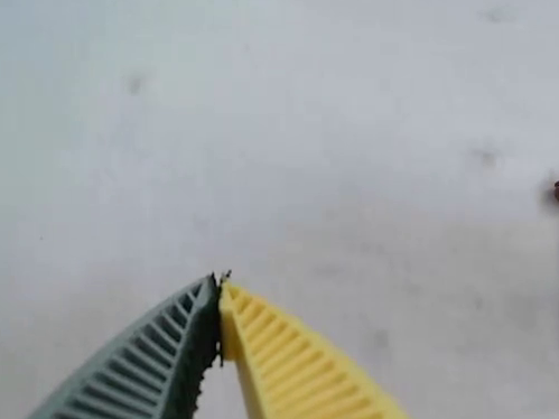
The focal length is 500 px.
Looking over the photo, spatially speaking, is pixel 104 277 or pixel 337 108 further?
pixel 337 108

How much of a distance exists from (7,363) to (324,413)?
162 millimetres

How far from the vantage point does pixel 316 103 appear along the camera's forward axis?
28.0cm

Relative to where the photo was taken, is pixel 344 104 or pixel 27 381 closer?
pixel 27 381

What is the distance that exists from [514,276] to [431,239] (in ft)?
0.118

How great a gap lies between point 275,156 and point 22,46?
18.1cm

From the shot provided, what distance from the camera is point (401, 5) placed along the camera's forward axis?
0.330m

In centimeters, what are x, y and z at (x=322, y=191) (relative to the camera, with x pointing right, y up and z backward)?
(2.1, 0.9, -24.7)

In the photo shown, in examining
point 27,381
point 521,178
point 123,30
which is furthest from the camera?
point 123,30

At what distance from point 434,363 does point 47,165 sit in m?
0.204

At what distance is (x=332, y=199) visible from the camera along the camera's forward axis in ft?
0.799

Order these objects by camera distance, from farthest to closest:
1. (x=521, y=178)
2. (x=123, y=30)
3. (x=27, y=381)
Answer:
(x=123, y=30)
(x=521, y=178)
(x=27, y=381)

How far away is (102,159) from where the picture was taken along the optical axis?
0.257 m

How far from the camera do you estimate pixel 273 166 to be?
0.255 m

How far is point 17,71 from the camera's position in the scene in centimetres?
29.5

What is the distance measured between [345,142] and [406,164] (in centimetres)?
3.2

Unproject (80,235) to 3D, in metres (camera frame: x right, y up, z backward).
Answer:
(-0.093, -0.012, -0.231)

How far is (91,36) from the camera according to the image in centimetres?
31.3

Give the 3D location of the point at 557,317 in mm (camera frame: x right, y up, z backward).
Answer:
(111, -43, -211)

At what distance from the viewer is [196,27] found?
1.044 feet

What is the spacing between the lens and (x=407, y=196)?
245 mm

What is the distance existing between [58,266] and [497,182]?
0.209m

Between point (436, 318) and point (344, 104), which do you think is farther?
point (344, 104)
